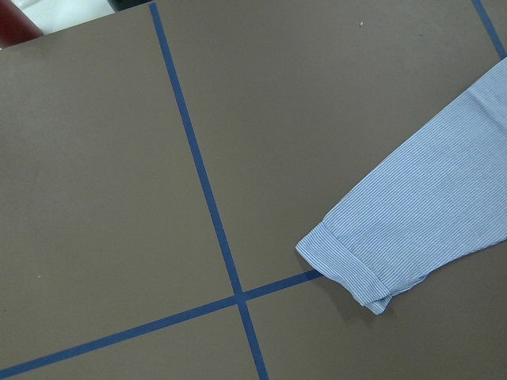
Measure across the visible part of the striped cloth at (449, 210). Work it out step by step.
True size ≈ 14.6 cm
Endpoints: (397, 149), (481, 248)
Size in the image = sqrt((481 - 397)^2 + (248 - 149)^2) = 130 px
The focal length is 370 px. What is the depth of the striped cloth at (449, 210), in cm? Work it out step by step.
Distance = focal length * true size / size in the image = 370 * 14.6 / 130 = 41.6 cm
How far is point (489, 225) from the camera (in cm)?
42.2
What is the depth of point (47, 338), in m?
0.422
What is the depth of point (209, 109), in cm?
46.1
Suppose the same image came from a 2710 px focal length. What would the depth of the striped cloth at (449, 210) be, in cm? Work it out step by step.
Distance = focal length * true size / size in the image = 2710 * 14.6 / 130 = 304.4 cm
